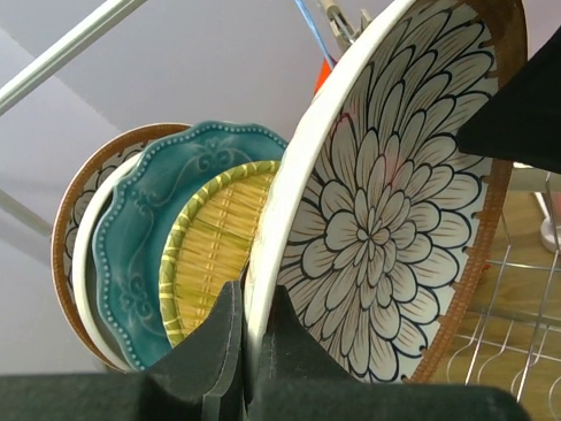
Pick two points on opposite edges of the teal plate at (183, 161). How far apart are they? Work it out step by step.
Real size ≈ 16.1 cm
Opposite edges: (108, 327), (226, 123)
Apparent size = √((226 − 108)² + (327 − 123)²) = 236 px
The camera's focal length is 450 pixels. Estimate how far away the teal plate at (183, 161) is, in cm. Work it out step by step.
Distance = focal length × real size ÷ apparent size = 450 × 16.1 ÷ 236 = 30.7 cm
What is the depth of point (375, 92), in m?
0.161
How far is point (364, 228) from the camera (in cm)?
19.5
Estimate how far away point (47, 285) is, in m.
0.701
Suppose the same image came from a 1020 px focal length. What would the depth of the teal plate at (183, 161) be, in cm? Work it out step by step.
Distance = focal length × real size ÷ apparent size = 1020 × 16.1 ÷ 236 = 69.6 cm
